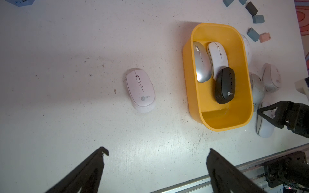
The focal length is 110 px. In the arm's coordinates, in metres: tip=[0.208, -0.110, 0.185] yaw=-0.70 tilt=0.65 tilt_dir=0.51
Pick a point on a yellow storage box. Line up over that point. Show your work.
Yellow storage box: at (224, 118)
Spot straight below the gripper: (136, 126)
Gap right in the image ≈ 0.242 m
Gap up in the image ≈ 0.013 m
Image right, in the arm's axes = (cos(yaw), sin(yaw)) = (cos(-0.70), sin(-0.70)) = (0.765, -0.644)
Image up, in the arm's axes = (-sin(yaw), cos(yaw)) = (0.644, 0.765)
Move = gap right * image right + gap up * image up = 0.242 * (0.765, -0.644) + 0.013 * (0.644, 0.765) = (0.194, -0.146) m
New position = tip + move = (0.208, -0.110) + (0.194, -0.146) = (0.402, -0.256) m
Distance to move = sqrt(0.194^2 + (-0.146)^2) = 0.243 m
Already lined up (within 0.02 m)? 0.243 >= 0.02, so no
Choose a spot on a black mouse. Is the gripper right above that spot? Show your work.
Black mouse: at (225, 85)
Spot straight below the gripper: (136, 126)
Gap right in the image ≈ 0.232 m
Gap up in the image ≈ 0.099 m
Image right, in the arm's axes = (cos(yaw), sin(yaw)) = (cos(-0.70), sin(-0.70)) = (0.765, -0.644)
Image up, in the arm's axes = (-sin(yaw), cos(yaw)) = (0.644, 0.765)
Move = gap right * image right + gap up * image up = 0.232 * (0.765, -0.644) + 0.099 * (0.644, 0.765) = (0.241, -0.074) m
New position = tip + move = (0.208, -0.110) + (0.241, -0.074) = (0.449, -0.184) m
Distance to move = sqrt(0.241^2 + (-0.074)^2) = 0.252 m
Lined up (within 0.02 m)? 0.252 >= 0.02, so no
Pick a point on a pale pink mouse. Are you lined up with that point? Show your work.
Pale pink mouse: at (140, 90)
Spot straight below the gripper: (136, 126)
Gap right in the image ≈ 0.005 m
Gap up in the image ≈ 0.079 m
Image right, in the arm's axes = (cos(yaw), sin(yaw)) = (cos(-0.70), sin(-0.70)) = (0.765, -0.644)
Image up, in the arm's axes = (-sin(yaw), cos(yaw)) = (0.644, 0.765)
Move = gap right * image right + gap up * image up = 0.005 * (0.765, -0.644) + 0.079 * (0.644, 0.765) = (0.055, 0.057) m
New position = tip + move = (0.208, -0.110) + (0.055, 0.057) = (0.263, -0.053) m
Distance to move = sqrt(0.055^2 + 0.057^2) = 0.079 m
Lined up (within 0.02 m)? 0.079 >= 0.02, so no
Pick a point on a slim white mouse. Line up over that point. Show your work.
Slim white mouse: at (217, 58)
Spot straight below the gripper: (136, 126)
Gap right in the image ≈ 0.221 m
Gap up in the image ≈ 0.172 m
Image right, in the arm's axes = (cos(yaw), sin(yaw)) = (cos(-0.70), sin(-0.70)) = (0.765, -0.644)
Image up, in the arm's axes = (-sin(yaw), cos(yaw)) = (0.644, 0.765)
Move = gap right * image right + gap up * image up = 0.221 * (0.765, -0.644) + 0.172 * (0.644, 0.765) = (0.280, -0.011) m
New position = tip + move = (0.208, -0.110) + (0.280, -0.011) = (0.488, -0.121) m
Distance to move = sqrt(0.280^2 + (-0.011)^2) = 0.280 m
Already lined up (within 0.02 m)? 0.280 >= 0.02, so no
